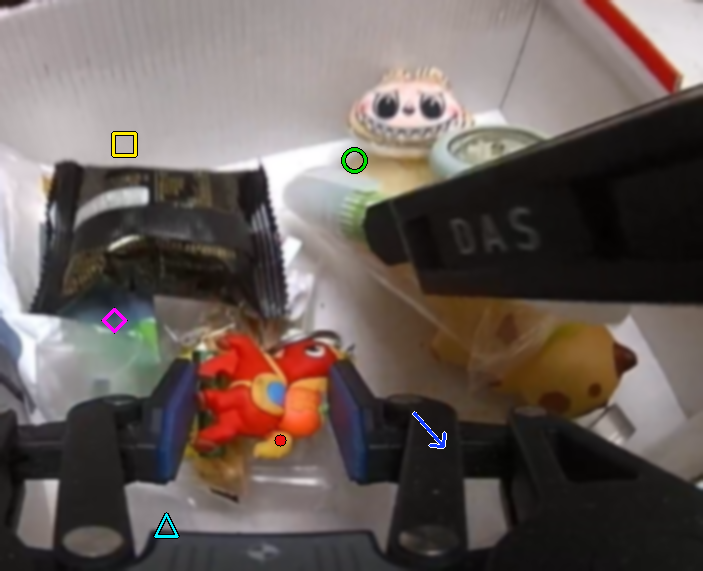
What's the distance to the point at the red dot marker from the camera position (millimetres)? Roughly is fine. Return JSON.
{"estimate_mm": 149}
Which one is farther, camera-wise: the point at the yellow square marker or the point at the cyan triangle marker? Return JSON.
{"estimate": "point at the yellow square marker"}
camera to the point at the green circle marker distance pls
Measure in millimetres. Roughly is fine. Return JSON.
{"estimate_mm": 242}
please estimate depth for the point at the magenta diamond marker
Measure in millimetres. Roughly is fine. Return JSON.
{"estimate_mm": 156}
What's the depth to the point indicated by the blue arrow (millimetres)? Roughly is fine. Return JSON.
{"estimate_mm": 89}
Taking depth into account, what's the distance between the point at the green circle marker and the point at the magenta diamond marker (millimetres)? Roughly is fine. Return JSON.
{"estimate_mm": 128}
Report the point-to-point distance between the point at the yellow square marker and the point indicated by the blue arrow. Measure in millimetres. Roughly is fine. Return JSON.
{"estimate_mm": 197}
